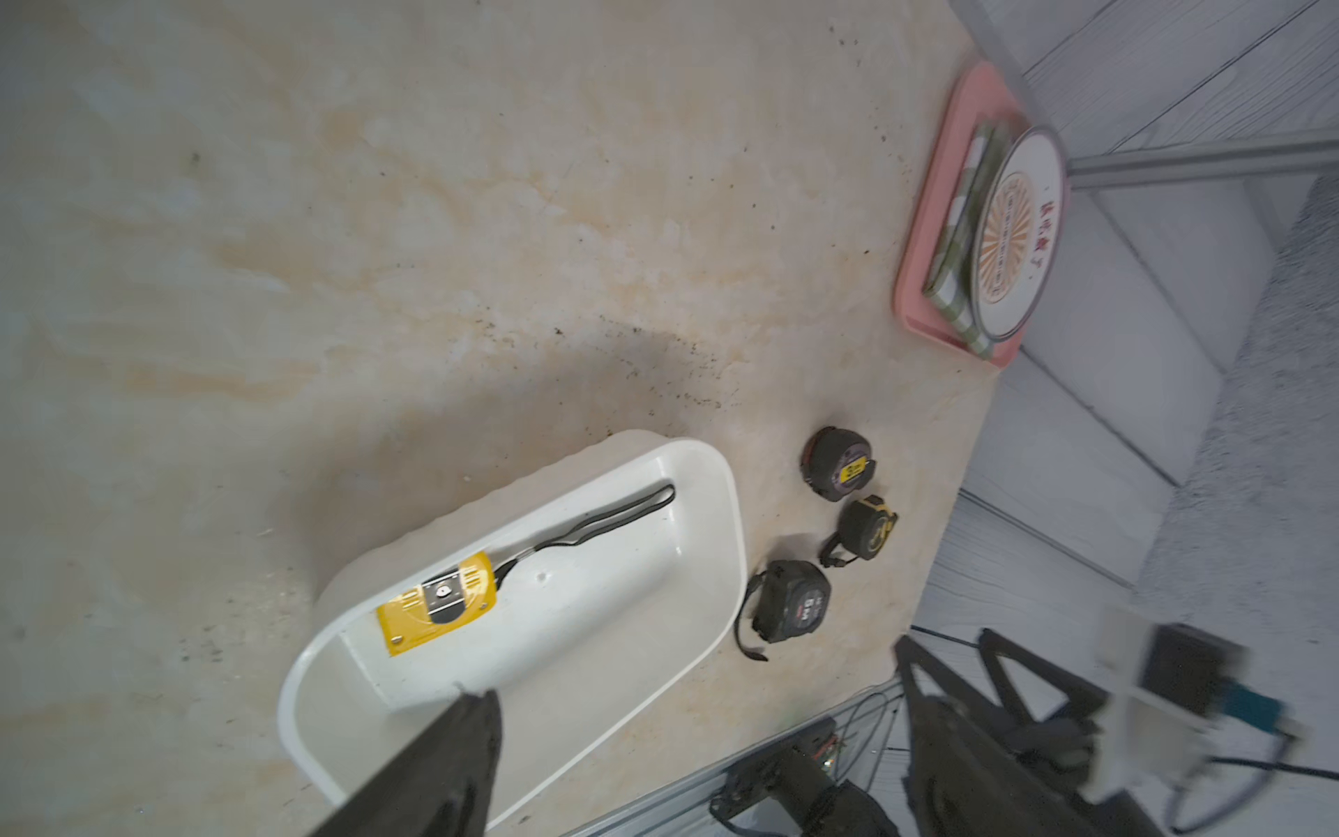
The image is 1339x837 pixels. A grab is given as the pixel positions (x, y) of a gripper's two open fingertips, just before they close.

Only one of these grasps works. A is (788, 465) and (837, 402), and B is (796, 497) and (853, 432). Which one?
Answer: B

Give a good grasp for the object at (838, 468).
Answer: [[808, 502], [842, 416]]

